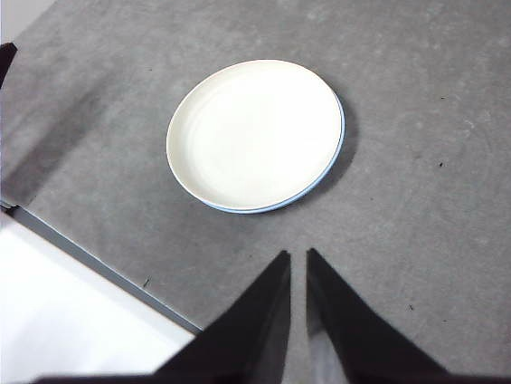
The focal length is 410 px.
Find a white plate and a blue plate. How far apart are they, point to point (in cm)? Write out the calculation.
White plate: pixel (255, 133), depth ≈ 48.7 cm
Blue plate: pixel (339, 143), depth ≈ 42.9 cm
Gap in the image plane ≈ 9.6 cm
Depth gap = 48.7 - 42.9 = 5.8 cm
Total distance = √(gap in the image plane² + depth gap²) = √(9.6² + 5.8²) = 11.2 cm
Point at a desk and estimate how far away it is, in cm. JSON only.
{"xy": [452, 177], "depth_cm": 41.1}
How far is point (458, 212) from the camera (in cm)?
39.2
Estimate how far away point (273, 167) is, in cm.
45.6
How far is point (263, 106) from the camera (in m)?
0.504
